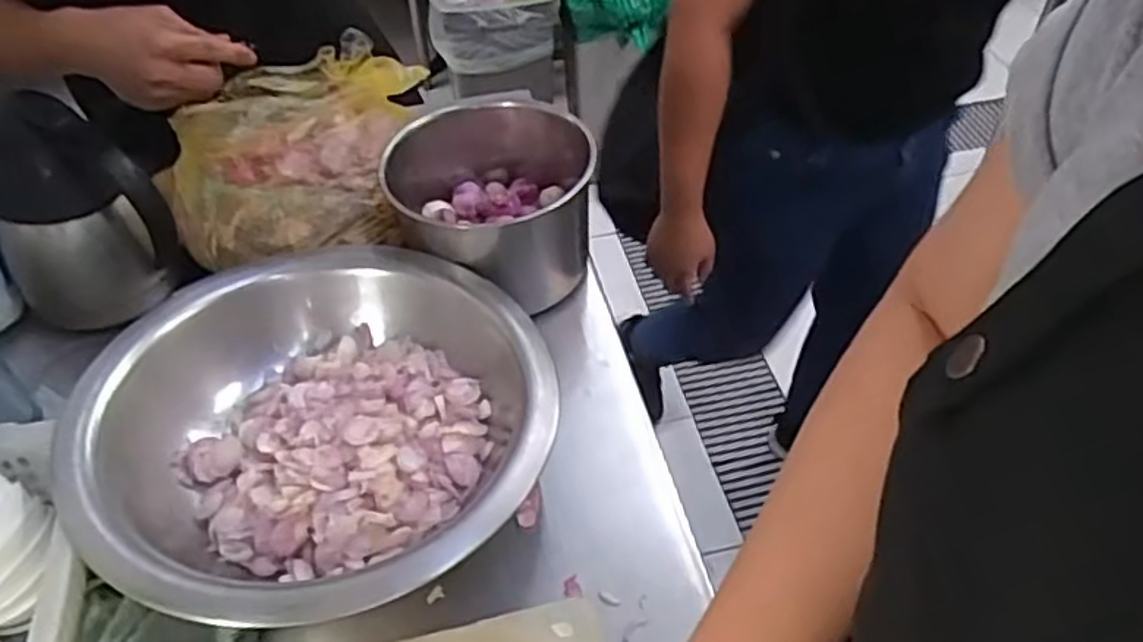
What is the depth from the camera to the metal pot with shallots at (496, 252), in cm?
72.4
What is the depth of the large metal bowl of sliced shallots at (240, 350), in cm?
56.9
